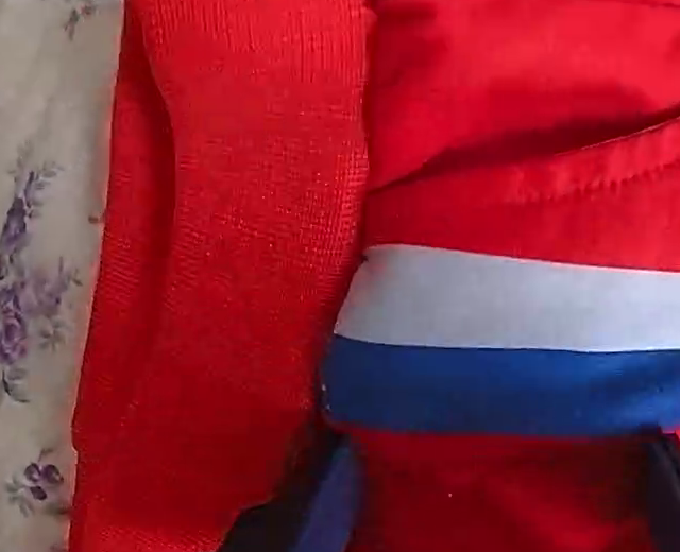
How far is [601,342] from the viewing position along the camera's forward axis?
0.329 ft

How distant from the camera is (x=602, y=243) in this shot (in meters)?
0.10

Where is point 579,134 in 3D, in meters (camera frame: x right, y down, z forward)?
(0.039, -0.024, 0.102)

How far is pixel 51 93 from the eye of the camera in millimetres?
156

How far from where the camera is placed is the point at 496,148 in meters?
0.10

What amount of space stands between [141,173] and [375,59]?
0.05 metres

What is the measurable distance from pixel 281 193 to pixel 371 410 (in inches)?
1.52

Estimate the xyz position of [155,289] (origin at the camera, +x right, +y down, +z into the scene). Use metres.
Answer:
(-0.035, 0.002, 0.120)

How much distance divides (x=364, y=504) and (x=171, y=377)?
4.2cm

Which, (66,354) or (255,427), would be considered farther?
(66,354)

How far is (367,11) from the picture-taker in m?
0.10

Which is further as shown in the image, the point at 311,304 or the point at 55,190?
the point at 55,190

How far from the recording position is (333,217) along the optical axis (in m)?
0.11

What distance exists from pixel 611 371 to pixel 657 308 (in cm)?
1.3

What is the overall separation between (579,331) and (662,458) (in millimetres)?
25

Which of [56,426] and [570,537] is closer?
[570,537]

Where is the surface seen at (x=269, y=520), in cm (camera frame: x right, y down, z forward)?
(-1.2, 3.5, 9.1)

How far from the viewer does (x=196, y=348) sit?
11.5cm

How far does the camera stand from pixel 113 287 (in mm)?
124

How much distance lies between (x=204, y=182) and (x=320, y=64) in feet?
0.09

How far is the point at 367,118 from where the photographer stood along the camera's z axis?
10.4 centimetres
